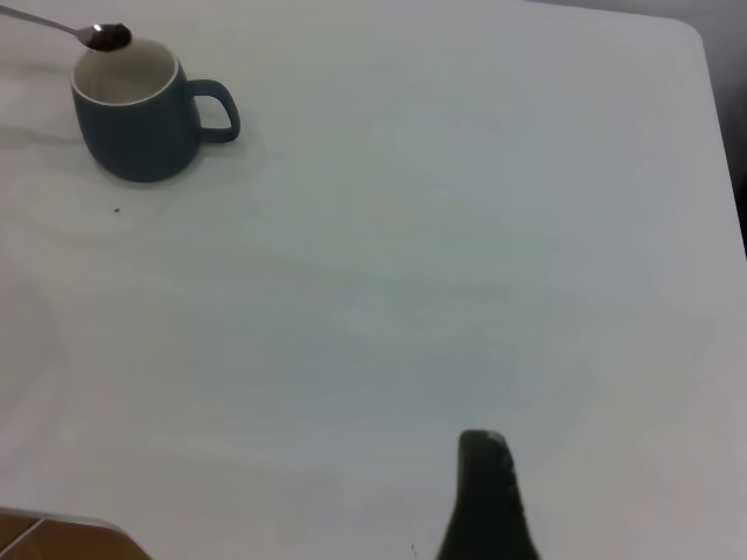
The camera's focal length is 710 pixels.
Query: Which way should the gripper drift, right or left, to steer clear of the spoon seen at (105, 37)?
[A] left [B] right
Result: B
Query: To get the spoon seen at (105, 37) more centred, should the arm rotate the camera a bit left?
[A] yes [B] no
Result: A
